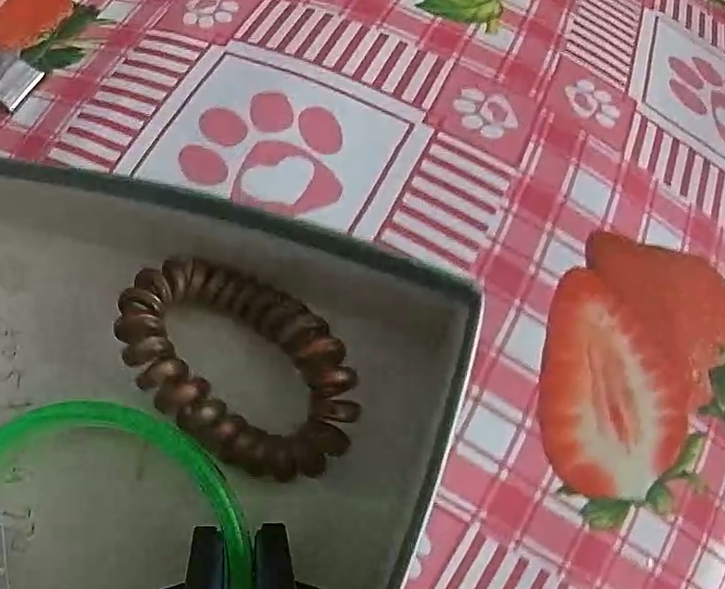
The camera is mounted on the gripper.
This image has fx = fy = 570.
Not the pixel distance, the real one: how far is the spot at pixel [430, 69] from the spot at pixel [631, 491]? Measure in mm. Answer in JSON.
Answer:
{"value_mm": 136}
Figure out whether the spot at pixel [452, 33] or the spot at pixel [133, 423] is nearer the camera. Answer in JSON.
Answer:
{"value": "spot at pixel [133, 423]"}
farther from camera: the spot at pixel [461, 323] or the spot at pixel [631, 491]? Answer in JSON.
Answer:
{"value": "spot at pixel [631, 491]"}
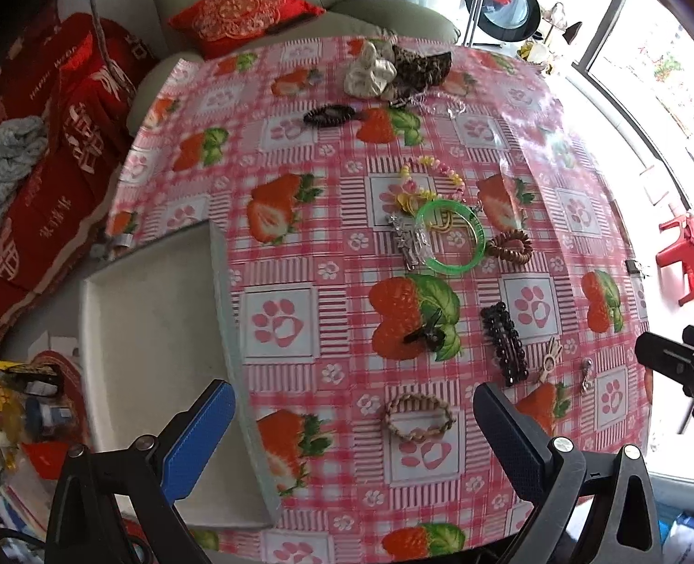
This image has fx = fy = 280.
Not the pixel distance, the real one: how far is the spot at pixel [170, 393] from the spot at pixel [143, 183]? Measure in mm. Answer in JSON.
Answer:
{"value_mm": 302}
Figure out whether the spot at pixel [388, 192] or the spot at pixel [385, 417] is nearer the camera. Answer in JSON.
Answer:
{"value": "spot at pixel [385, 417]"}
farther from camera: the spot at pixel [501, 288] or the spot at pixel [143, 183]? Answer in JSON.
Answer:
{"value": "spot at pixel [143, 183]"}
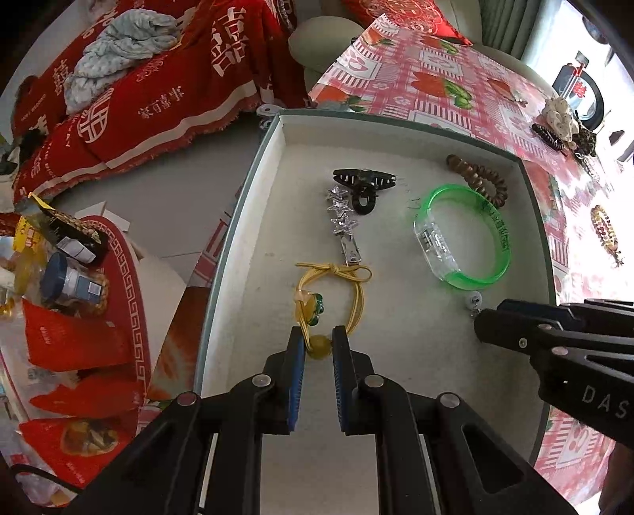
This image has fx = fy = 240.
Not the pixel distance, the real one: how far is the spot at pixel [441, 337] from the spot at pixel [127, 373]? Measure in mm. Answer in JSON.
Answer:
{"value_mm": 472}
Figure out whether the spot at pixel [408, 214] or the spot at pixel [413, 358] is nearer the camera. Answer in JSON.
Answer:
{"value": "spot at pixel [413, 358]"}
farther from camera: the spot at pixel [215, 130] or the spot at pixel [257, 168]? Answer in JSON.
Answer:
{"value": "spot at pixel [215, 130]"}
